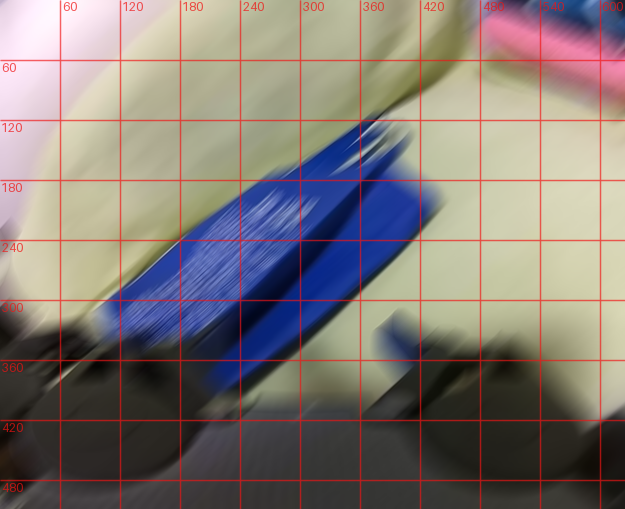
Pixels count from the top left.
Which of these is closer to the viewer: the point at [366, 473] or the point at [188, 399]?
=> point at [366, 473]
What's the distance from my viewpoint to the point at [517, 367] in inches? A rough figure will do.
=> 3
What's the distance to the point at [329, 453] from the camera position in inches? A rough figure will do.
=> 2
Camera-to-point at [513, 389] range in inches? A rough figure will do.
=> 2
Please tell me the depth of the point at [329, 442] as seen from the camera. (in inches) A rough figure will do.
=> 2
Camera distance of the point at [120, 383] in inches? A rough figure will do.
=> 2
